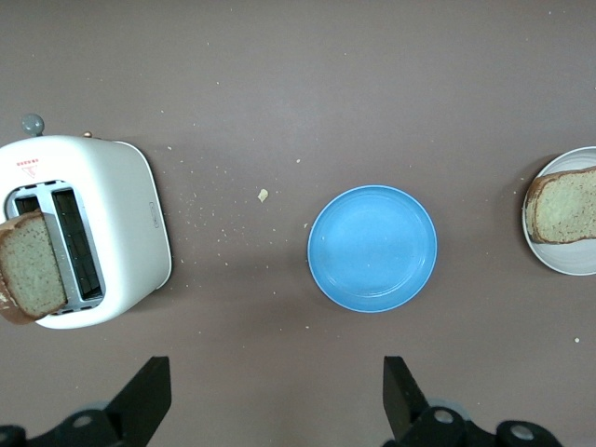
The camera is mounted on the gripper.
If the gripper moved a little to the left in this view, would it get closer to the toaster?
Yes.

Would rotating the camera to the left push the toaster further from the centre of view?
No.

